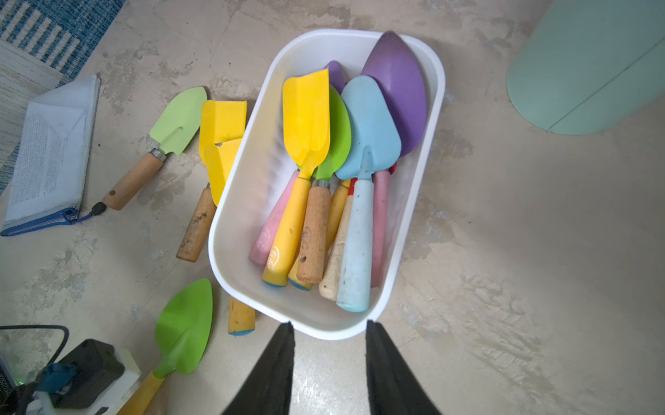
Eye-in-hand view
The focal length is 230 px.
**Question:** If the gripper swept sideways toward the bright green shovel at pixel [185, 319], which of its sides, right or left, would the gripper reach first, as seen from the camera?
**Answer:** right

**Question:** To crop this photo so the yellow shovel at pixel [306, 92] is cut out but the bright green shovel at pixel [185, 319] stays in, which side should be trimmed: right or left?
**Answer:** right

